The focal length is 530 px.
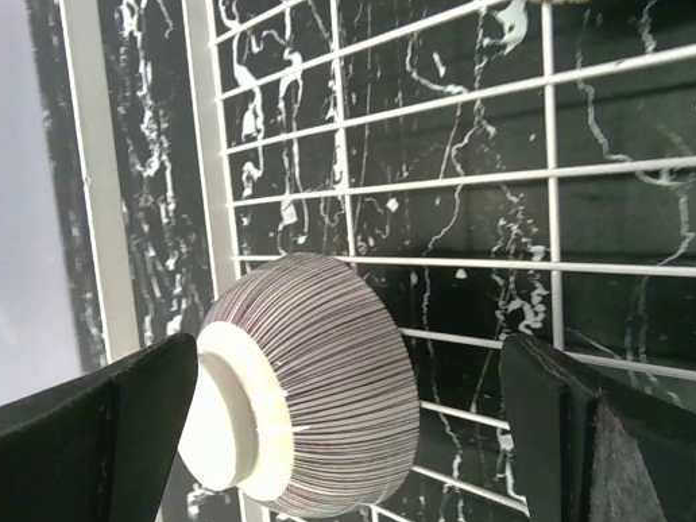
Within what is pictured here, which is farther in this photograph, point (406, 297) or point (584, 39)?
point (406, 297)

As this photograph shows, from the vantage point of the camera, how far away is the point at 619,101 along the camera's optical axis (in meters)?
0.17

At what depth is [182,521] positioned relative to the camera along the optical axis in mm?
474

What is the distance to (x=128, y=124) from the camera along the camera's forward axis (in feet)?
1.48

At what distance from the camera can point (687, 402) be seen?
0.17m

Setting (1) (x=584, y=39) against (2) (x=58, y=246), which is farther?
(2) (x=58, y=246)

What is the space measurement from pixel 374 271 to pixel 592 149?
0.12 meters

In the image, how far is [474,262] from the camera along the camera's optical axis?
222mm

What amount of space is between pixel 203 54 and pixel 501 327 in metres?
0.19

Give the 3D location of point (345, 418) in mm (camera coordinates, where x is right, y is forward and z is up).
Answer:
(-1, 178, -54)

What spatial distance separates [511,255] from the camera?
0.21m

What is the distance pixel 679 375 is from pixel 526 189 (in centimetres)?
8.5

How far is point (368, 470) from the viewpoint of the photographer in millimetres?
185

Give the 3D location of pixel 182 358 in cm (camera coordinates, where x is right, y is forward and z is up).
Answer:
(-4.3, 13.9, -2.5)

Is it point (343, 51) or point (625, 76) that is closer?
point (625, 76)

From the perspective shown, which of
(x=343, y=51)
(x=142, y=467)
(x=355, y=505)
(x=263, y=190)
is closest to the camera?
(x=142, y=467)

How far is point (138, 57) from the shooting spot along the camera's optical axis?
425 millimetres

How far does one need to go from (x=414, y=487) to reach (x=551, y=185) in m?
0.16

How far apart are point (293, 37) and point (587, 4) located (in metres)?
0.16

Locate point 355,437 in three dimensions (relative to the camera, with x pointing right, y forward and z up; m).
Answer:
(0.003, 0.179, -0.061)

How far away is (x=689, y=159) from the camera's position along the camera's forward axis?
0.16m

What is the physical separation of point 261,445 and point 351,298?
0.196ft

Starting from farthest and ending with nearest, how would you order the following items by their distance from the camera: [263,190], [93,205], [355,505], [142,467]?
1. [263,190]
2. [93,205]
3. [355,505]
4. [142,467]
